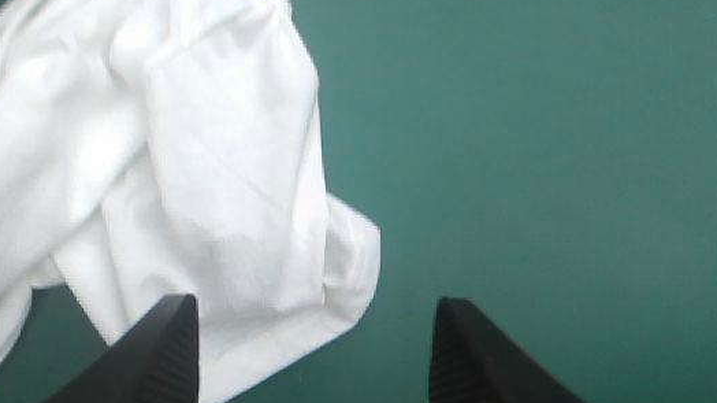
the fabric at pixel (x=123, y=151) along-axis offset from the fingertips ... 18.2 cm
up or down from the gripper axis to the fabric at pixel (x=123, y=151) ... down
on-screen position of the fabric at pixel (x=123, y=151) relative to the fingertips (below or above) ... above
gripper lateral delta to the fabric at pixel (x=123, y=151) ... left by 8.5 cm
